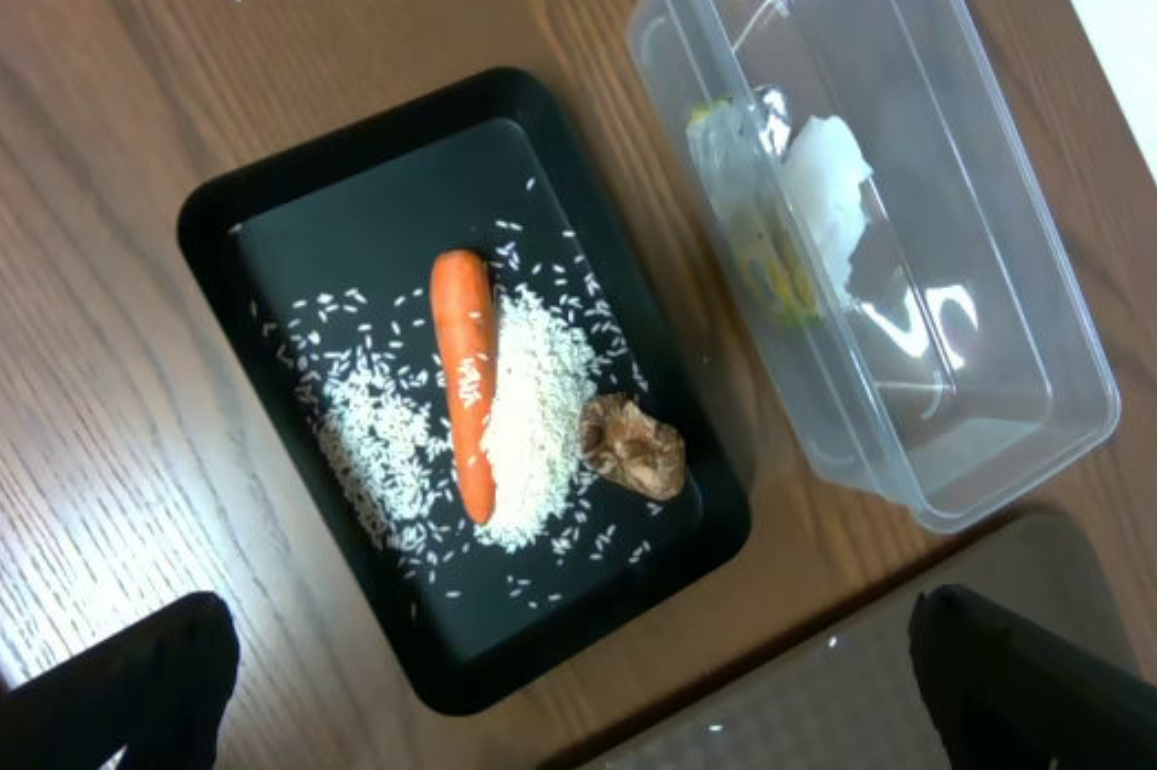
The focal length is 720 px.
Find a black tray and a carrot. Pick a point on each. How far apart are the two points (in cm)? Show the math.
Black tray: at (332, 217), depth: about 36.3 cm
Carrot: at (461, 290), depth: about 35.3 cm
Offset in the image plane: about 7.7 cm
Depth offset = 36.3 - 35.3 = 1.0 cm
Total distance = sqrt(offset in the image plane^2 + depth offset^2) = sqrt(7.7^2 + 1.0^2) = 7.8 cm
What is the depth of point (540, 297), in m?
0.39
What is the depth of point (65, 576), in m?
0.33
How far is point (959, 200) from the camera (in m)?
0.39
